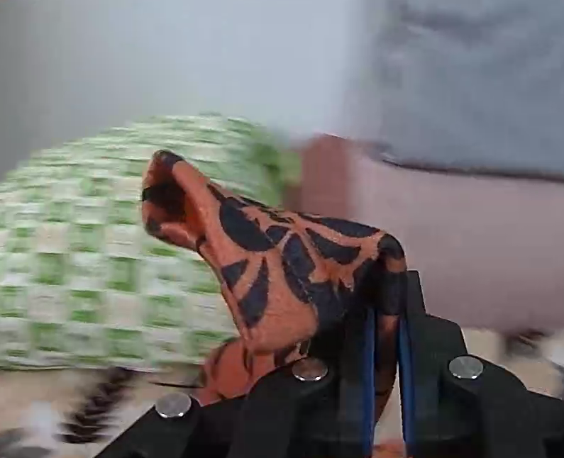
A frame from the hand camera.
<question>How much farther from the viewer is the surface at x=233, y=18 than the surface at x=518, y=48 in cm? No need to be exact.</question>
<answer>14 cm</answer>
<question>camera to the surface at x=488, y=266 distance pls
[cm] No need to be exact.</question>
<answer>61 cm</answer>
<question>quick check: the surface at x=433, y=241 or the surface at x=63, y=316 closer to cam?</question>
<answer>The surface at x=63, y=316</answer>
